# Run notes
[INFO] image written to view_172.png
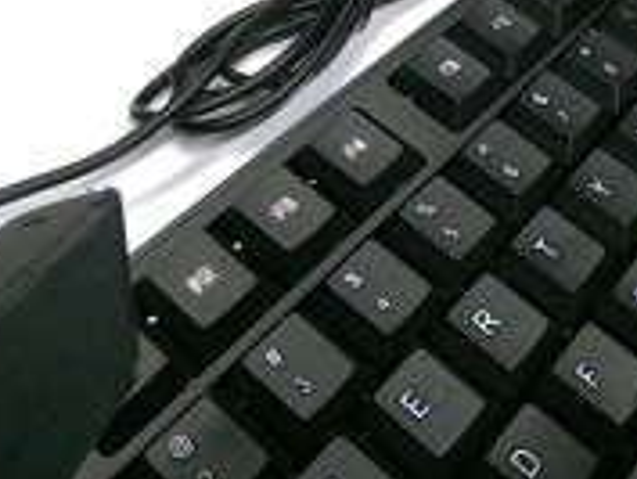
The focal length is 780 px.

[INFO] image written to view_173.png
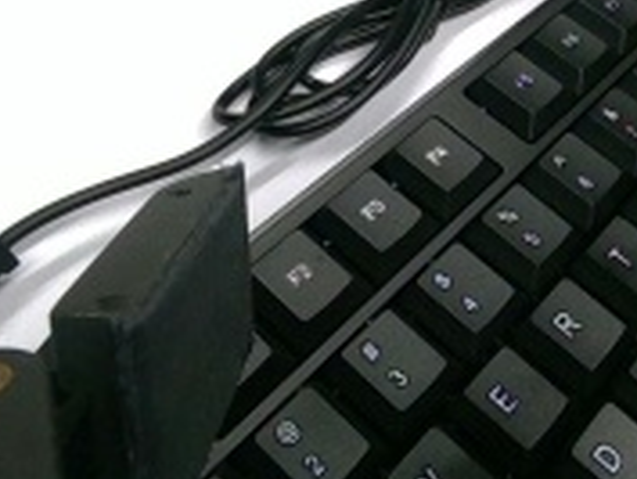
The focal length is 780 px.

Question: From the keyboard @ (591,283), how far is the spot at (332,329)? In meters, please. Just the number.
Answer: 0.050

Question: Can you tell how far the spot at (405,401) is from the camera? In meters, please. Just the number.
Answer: 0.129

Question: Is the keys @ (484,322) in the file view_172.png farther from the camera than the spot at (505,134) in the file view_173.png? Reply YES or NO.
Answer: NO

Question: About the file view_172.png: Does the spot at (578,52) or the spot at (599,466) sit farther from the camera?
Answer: spot at (578,52)

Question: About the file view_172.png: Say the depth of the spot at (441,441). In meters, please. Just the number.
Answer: 0.122

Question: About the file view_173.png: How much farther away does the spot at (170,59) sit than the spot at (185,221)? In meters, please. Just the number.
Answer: 0.106

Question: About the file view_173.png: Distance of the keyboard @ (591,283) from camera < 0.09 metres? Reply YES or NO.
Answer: NO

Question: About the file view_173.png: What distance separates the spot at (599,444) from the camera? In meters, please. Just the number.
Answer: 0.127

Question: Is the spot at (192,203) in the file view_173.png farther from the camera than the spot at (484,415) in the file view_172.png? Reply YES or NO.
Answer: NO

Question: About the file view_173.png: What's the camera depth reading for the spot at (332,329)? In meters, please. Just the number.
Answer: 0.138

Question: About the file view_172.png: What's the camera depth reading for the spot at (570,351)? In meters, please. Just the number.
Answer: 0.130

